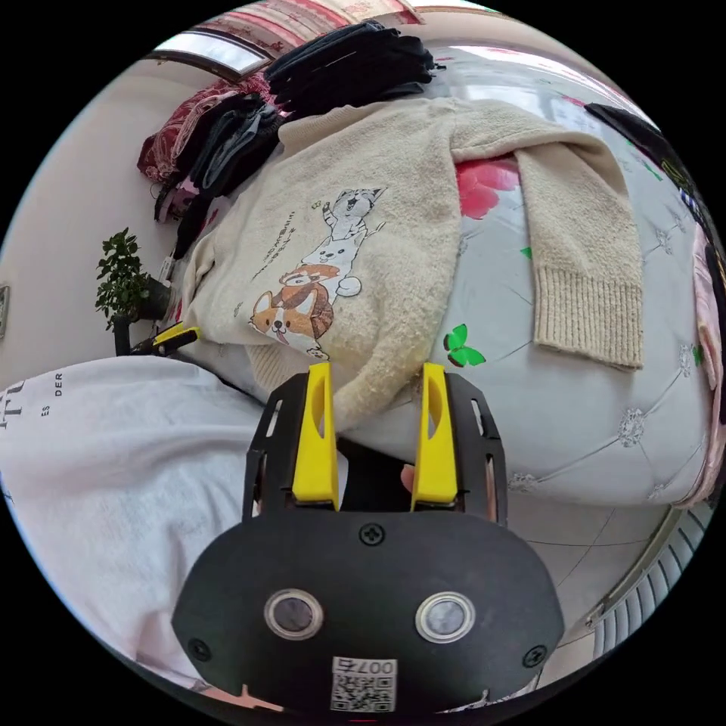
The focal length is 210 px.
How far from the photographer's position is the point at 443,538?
0.136 feet

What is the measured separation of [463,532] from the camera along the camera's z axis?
0.042 m

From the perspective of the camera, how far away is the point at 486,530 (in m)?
0.041

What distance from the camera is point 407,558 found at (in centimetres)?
3.8

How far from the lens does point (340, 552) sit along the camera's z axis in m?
0.040

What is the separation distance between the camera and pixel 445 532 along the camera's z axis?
0.140 feet

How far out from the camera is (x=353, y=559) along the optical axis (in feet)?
0.128
